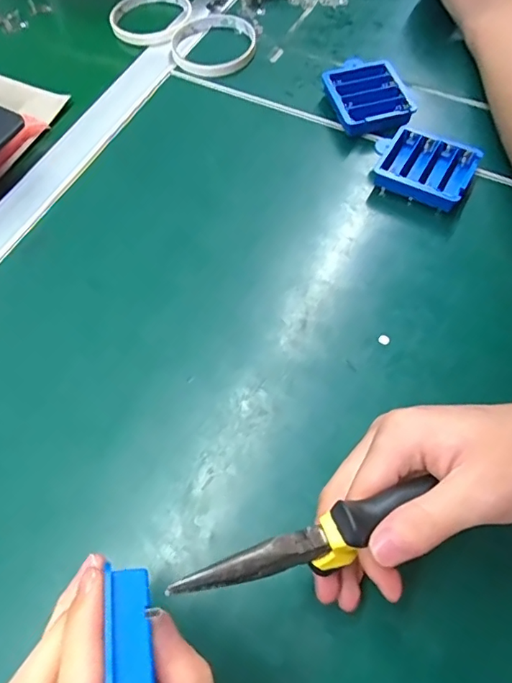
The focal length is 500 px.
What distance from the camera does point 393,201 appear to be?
1.333 feet

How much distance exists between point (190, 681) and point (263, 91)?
1.505 feet

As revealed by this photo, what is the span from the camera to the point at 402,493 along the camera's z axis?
0.741 ft

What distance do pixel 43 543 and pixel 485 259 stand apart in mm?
355

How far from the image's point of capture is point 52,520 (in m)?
0.299

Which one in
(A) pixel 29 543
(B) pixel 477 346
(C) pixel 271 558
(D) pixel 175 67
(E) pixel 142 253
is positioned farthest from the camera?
(D) pixel 175 67

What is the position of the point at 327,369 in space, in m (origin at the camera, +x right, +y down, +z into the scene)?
(0.048, 0.019, 0.337)

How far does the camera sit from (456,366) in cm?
34.0

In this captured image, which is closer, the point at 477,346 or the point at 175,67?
the point at 477,346

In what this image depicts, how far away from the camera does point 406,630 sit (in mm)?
261

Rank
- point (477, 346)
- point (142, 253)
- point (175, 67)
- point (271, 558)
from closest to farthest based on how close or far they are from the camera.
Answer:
point (271, 558)
point (477, 346)
point (142, 253)
point (175, 67)

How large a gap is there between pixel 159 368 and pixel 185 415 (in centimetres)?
3.9

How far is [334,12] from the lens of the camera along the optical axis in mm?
515

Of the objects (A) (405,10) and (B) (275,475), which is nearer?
(B) (275,475)

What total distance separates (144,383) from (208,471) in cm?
7.6

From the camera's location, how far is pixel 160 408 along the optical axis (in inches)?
13.03

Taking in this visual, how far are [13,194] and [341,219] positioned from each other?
27.2 cm

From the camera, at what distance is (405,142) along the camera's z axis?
0.421 m

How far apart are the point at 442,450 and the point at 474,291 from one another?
17.9cm

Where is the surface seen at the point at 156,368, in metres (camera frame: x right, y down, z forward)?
(-0.069, 0.019, 0.343)

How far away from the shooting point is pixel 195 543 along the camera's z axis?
0.289m

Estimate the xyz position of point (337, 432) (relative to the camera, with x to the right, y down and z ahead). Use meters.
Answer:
(0.052, 0.058, 0.314)

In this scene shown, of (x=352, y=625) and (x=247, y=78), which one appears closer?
(x=352, y=625)
